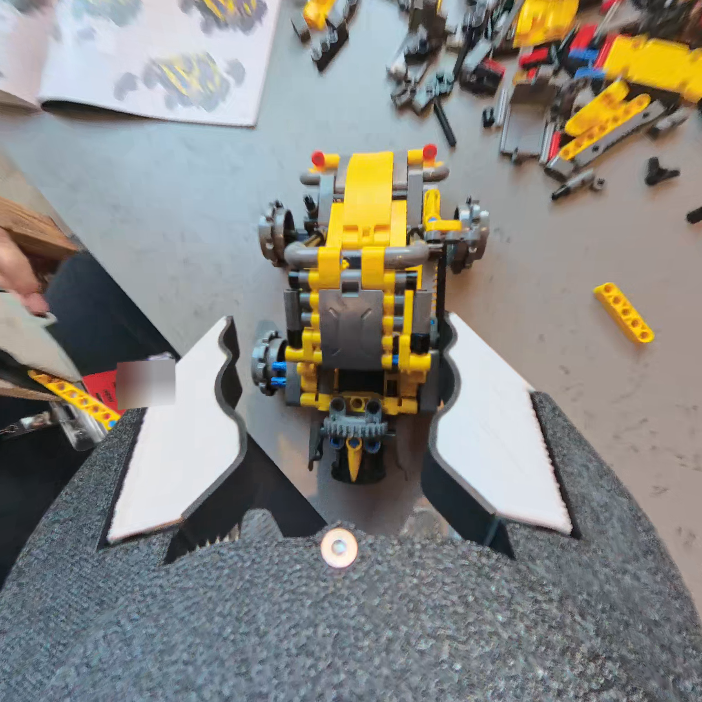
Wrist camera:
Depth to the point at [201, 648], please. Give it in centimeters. 4.1cm
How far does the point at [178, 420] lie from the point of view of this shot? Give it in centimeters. 7.9cm
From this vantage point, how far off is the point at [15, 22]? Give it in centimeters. 22.6cm
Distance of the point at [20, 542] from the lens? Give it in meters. 0.204m
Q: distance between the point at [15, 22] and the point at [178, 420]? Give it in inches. 14.5in
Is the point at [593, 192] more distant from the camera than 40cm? No
